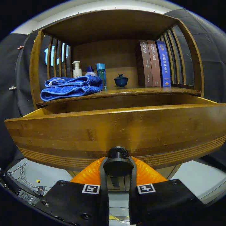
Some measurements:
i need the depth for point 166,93 0.240 m
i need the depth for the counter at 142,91 0.246 m
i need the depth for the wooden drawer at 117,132 0.121 m
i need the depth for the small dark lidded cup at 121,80 0.457 m
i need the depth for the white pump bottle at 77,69 0.441 m
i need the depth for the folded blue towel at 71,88 0.264 m
